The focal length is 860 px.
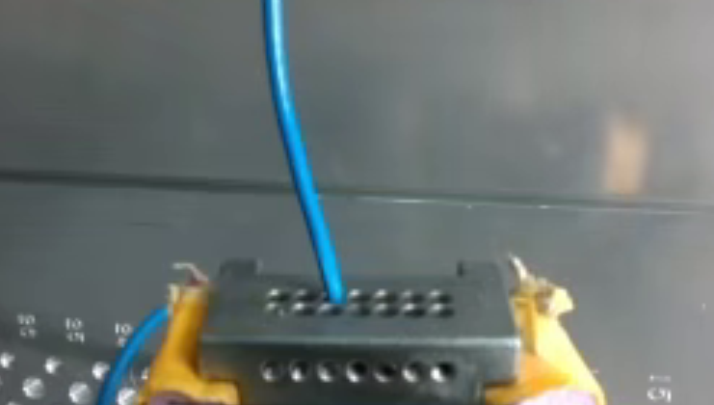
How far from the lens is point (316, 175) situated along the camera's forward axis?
0.27 metres

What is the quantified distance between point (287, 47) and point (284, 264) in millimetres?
69

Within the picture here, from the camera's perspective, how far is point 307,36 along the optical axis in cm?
26.2

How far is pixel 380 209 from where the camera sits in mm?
267

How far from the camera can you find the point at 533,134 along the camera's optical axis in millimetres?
249

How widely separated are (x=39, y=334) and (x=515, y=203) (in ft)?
0.59

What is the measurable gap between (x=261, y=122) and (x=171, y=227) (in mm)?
49

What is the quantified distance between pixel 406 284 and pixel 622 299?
14.6 cm

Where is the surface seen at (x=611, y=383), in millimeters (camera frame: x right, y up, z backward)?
(76, -54, -257)

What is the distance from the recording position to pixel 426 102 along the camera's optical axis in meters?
0.26

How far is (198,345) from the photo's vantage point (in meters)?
0.12

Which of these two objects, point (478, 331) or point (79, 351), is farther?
point (79, 351)

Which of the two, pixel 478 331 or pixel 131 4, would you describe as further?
pixel 131 4

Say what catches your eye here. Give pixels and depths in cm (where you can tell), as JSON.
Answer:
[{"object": "blue cable", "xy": [290, 114]}, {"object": "connector", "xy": [354, 331], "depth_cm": 11.4}]

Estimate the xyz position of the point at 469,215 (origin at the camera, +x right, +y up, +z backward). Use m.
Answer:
(0.034, -0.004, -0.260)

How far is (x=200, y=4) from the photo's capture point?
0.27 meters

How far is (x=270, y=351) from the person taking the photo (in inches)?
4.48

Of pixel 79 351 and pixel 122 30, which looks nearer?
pixel 122 30
